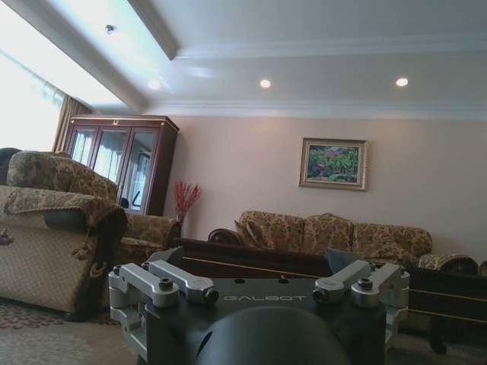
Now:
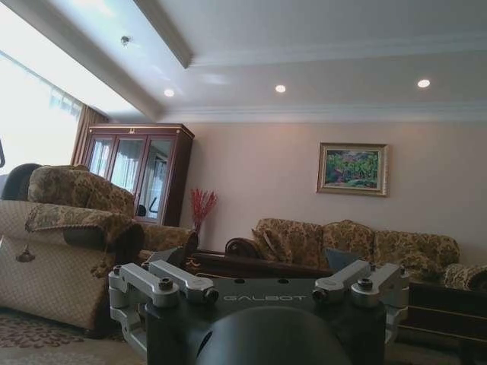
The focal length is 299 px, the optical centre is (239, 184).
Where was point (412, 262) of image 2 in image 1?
[388, 253]
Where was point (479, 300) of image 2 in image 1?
[444, 278]
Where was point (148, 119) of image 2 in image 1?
[131, 110]
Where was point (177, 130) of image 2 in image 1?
[162, 122]
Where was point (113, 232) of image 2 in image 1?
[96, 215]
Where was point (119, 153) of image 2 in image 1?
[102, 146]
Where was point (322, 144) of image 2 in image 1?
[305, 139]
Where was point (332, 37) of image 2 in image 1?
[316, 34]
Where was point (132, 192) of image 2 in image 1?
[115, 183]
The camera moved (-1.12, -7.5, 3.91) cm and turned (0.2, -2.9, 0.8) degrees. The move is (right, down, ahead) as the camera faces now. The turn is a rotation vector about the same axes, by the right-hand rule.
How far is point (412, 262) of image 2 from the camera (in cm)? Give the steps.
Same point in image 1: (388, 253)
Lens distortion: small
With the camera's turn undone = (388, 253) rotated by (-0.2, 2.9, -0.8) degrees = (409, 254)
Parallax in y = 254 - 262 = -8 px, too small to triangulate
Depth: about 274.8 cm
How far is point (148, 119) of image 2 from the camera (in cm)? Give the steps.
Same point in image 1: (131, 110)
Lens distortion: small
With the camera's turn undone = (131, 110) rotated by (-0.2, 2.9, -0.8) degrees = (147, 114)
Parallax in y = 114 - 119 = -5 px, too small to triangulate
Depth: about 451.1 cm
